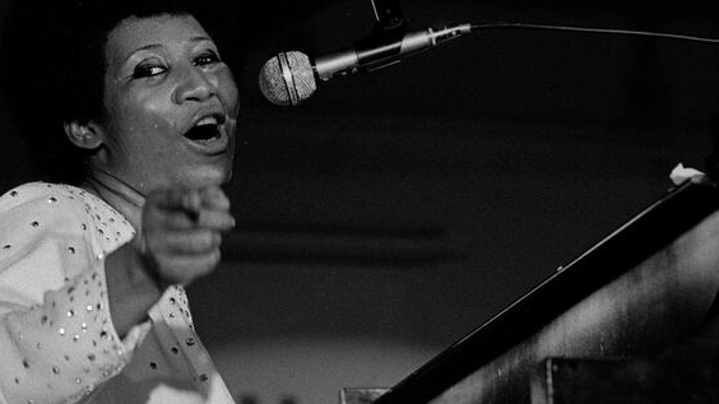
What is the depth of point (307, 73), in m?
2.506
